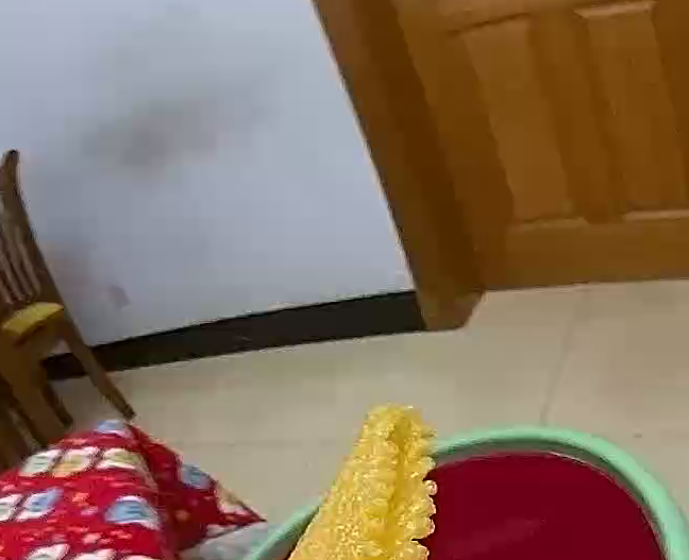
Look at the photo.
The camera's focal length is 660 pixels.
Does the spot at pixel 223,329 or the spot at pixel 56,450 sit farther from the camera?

The spot at pixel 223,329.

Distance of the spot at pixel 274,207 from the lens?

1.85 m.

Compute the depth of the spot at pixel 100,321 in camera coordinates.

2.37 m.

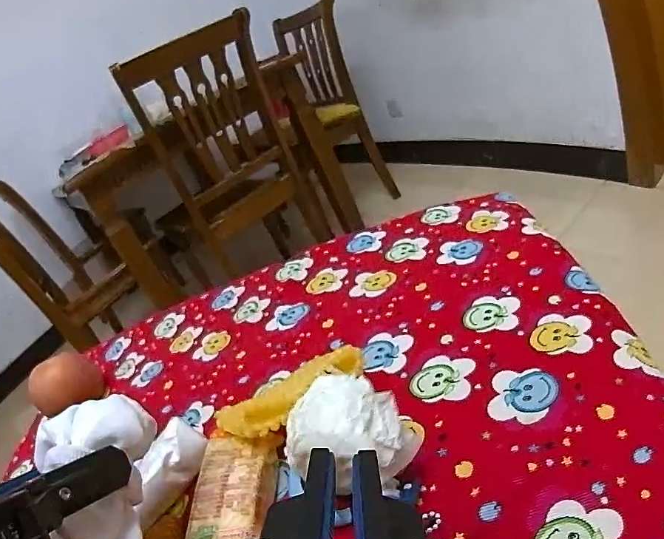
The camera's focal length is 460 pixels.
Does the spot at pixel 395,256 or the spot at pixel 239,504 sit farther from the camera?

The spot at pixel 395,256.

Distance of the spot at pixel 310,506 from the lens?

0.09 m.

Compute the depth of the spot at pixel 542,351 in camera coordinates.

0.23 m.

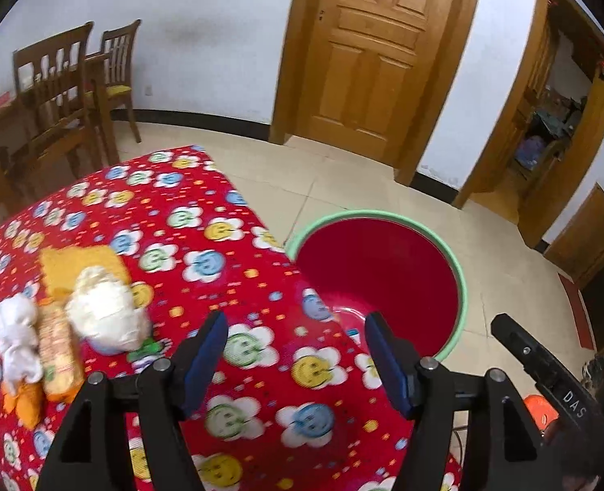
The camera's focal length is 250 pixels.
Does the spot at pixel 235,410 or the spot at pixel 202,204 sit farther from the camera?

The spot at pixel 202,204.

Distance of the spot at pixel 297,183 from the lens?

1.32 m.

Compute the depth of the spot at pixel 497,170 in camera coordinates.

1.67 m.

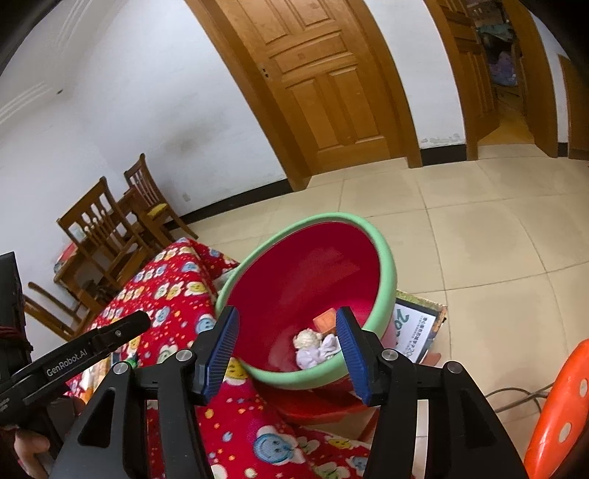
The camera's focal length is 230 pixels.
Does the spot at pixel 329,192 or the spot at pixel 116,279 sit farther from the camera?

The spot at pixel 329,192.

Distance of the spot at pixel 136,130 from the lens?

1.60 m.

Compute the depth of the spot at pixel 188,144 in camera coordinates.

1.64 m.

